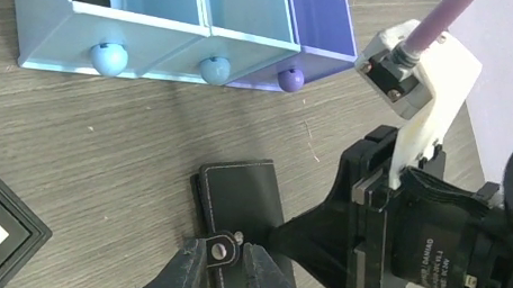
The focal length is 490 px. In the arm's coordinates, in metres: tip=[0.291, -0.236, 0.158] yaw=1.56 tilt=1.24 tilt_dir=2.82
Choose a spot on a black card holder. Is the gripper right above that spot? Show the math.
Black card holder: pixel (235, 185)
Spot straight below the gripper: (39, 277)
Error right in the image ≈ 0.122 m
Error up in the image ≈ 0.068 m
Image right, in the arm's axes = (cos(yaw), sin(yaw)) = (cos(1.56), sin(1.56)) = (0.011, 1.000)
Image up, in the arm's axes = (-sin(yaw), cos(yaw)) = (-1.000, 0.011)
Move = error right × image right + error up × image up = 0.122 × (0.011, 1.000) + 0.068 × (-1.000, 0.011) = (-0.067, 0.123) m
Goal = tip + move = (0.291, -0.236) + (-0.067, 0.123) = (0.224, -0.113) m
Length of the move = √((-0.067)² + 0.123²) = 0.140 m
Lined up (within 0.02 m)? 0.140 ≥ 0.02, so no
